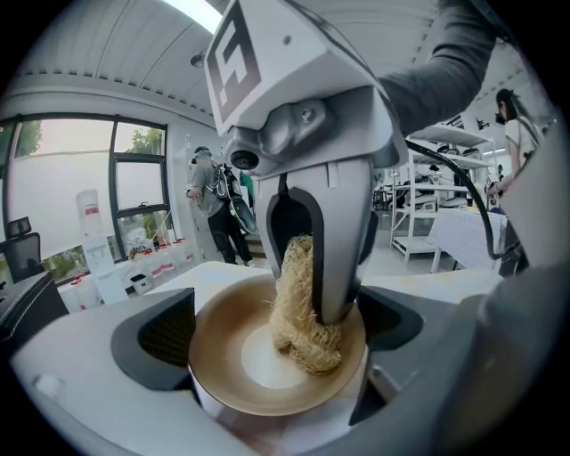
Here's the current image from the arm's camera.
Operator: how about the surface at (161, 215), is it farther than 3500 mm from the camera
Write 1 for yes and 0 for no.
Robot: 0
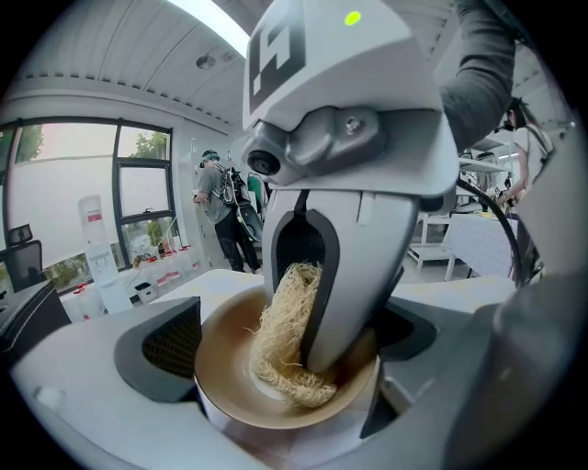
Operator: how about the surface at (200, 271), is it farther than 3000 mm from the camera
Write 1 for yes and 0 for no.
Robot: 0
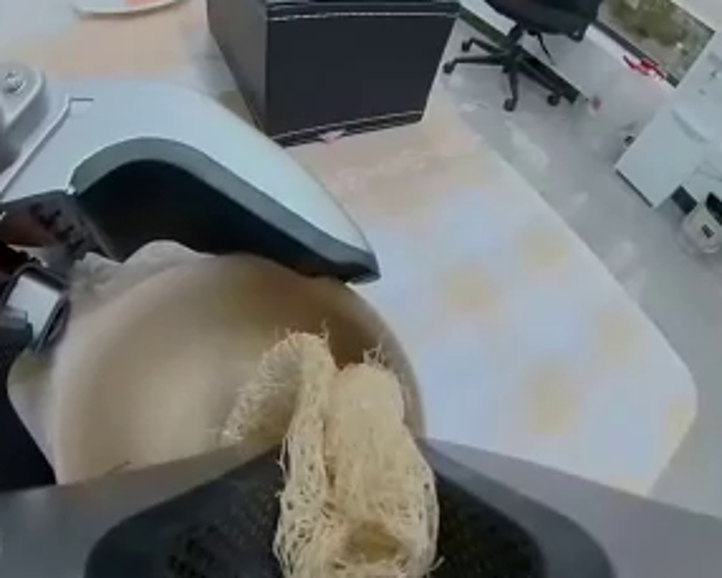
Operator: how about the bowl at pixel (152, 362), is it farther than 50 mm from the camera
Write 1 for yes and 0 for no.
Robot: 1
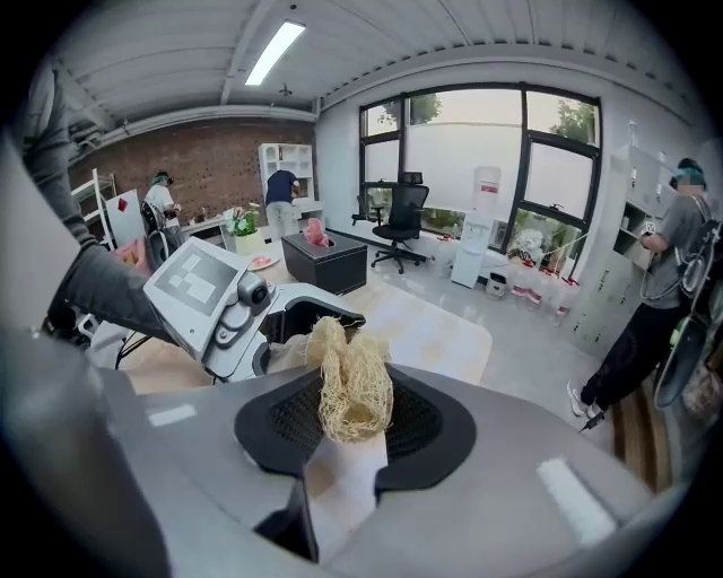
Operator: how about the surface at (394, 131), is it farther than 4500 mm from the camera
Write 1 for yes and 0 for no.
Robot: 0
